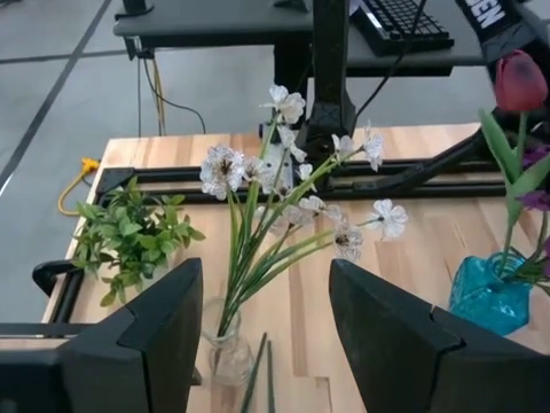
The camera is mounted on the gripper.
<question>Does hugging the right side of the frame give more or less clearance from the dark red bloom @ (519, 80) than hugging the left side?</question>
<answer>less</answer>
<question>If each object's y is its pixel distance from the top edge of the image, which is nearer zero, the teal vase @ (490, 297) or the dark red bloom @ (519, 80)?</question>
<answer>the dark red bloom</answer>
